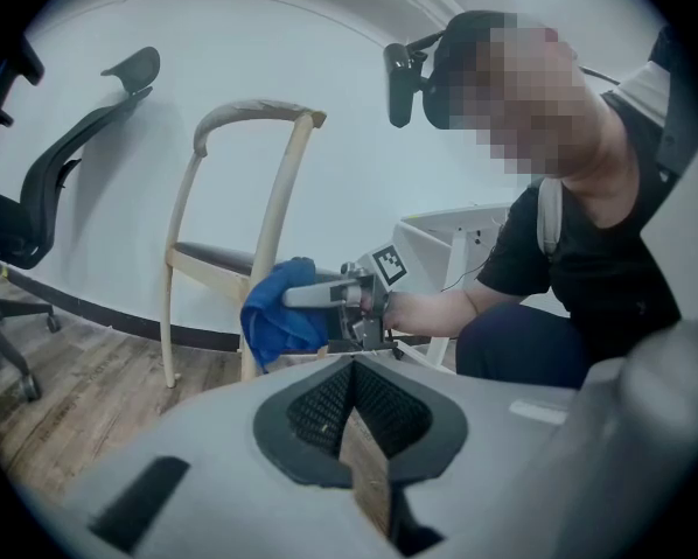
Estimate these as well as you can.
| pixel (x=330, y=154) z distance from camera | 71.7 cm |
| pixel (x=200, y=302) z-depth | 56.6 cm |
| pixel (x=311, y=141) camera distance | 66.5 cm |
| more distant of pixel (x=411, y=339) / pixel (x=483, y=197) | Pixel (x=483, y=197) |
